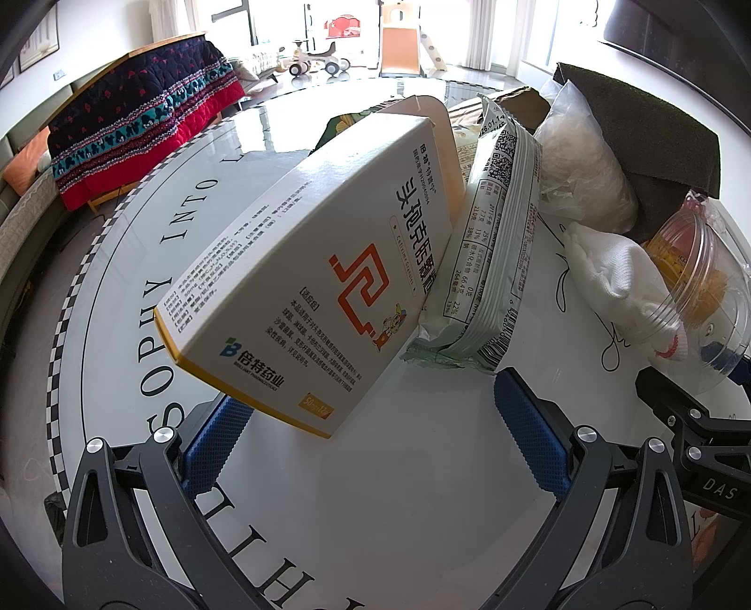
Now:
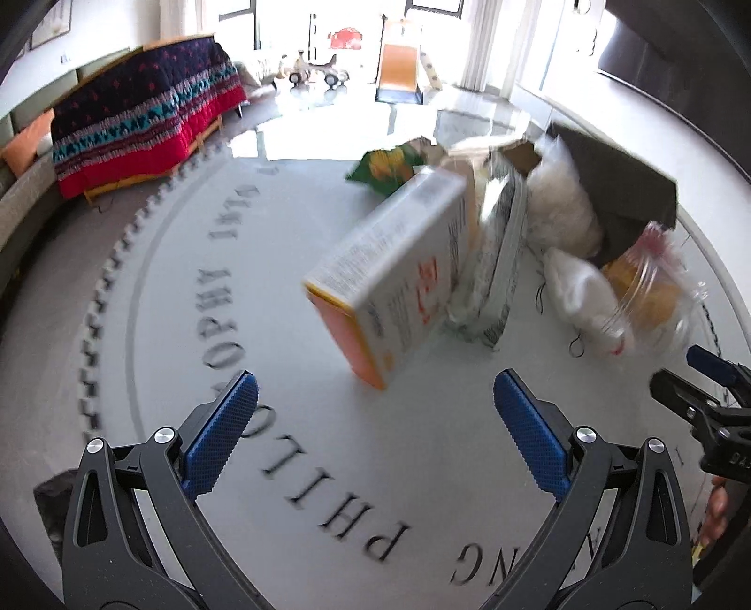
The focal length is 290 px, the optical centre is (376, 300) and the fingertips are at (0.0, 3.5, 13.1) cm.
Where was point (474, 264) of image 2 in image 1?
[459, 248]
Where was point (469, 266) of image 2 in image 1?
[452, 251]
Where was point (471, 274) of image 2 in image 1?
[454, 262]
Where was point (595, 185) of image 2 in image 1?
[622, 139]
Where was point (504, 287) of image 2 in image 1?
[506, 281]
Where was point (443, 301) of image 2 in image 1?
[412, 309]
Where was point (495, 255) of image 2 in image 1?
[491, 233]
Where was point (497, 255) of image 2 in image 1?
[495, 233]
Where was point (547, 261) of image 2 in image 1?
[569, 239]
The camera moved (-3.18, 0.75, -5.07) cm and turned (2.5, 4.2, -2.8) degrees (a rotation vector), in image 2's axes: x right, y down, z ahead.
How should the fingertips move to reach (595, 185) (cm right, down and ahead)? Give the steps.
Same point in image 1: (622, 139)
Lens distortion: too large to triangulate
Depth ~ 16.9 cm
Right of the camera ~ 17.5 cm
Down from the camera ~ -9.3 cm
From the fingertips = (right, down, depth) - fingertips = (17.5, -9.3, 16.9) - (0.0, 3.5, 13.1) = (17.5, -12.8, 3.8) cm
Between the fingers? no
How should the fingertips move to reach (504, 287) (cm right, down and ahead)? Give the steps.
Same point in image 1: (506, 281)
Lens distortion: too large to triangulate
Depth ~ 15.0 cm
Right of the camera ~ 7.1 cm
Down from the camera ~ -0.7 cm
From the fingertips = (right, down, depth) - fingertips = (7.1, -0.7, 15.0) - (0.0, 3.5, 13.1) = (7.1, -4.2, 1.9) cm
Between the fingers? no
